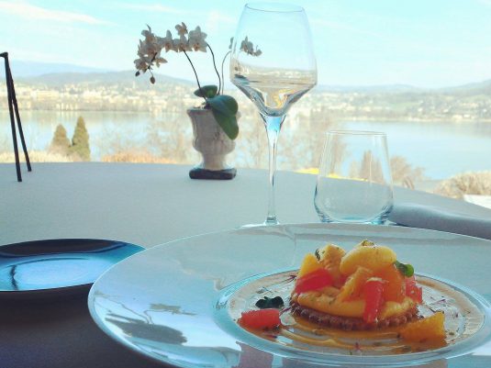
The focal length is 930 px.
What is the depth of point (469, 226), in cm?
87.2
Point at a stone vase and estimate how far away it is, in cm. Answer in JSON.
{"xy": [210, 147], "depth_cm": 123.0}
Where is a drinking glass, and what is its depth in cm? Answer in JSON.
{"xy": [354, 179], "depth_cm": 85.2}
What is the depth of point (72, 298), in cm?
68.7
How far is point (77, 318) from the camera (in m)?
0.667
